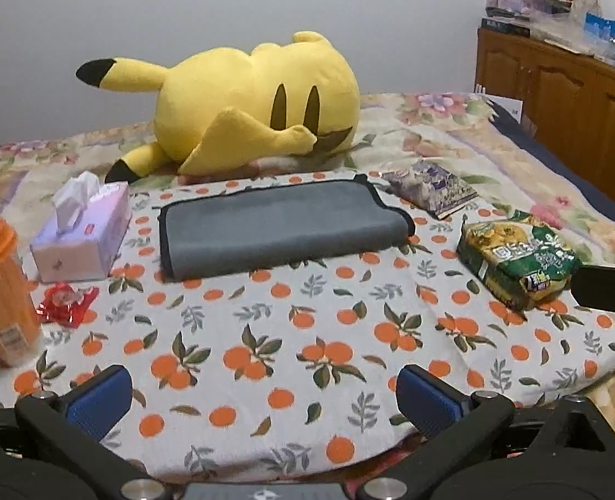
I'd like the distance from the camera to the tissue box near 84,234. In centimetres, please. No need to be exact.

The tissue box near 84,234 sits about 40 cm away.

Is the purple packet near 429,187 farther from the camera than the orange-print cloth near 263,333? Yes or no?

Yes

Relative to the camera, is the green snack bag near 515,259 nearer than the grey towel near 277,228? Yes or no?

Yes

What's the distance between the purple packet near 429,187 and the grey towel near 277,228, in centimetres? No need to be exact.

Best guess: 24 cm.

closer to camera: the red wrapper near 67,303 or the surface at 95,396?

The surface at 95,396 is in front.

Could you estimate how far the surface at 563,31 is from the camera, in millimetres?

I'd estimate 1232 mm.

